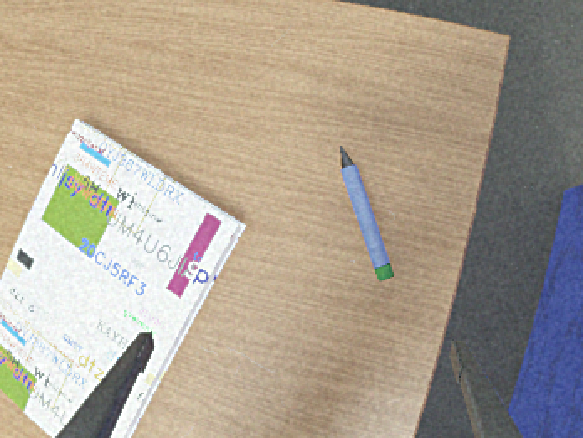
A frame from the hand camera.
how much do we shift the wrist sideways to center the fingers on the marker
3.1 cm to the right.
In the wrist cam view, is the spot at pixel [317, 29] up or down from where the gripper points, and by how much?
8.1 cm up.
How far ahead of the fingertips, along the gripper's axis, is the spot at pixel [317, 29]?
Approximately 26.4 cm.
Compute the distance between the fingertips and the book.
Approximately 26.4 cm.
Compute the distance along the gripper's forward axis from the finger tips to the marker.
Approximately 18.7 cm.
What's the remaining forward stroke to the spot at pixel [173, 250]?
Approximately 18.7 cm.
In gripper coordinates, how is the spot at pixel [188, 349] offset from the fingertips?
9.8 cm to the left, 13.7 cm down, 17.0 cm forward.
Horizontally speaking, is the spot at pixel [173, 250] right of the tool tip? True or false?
False.
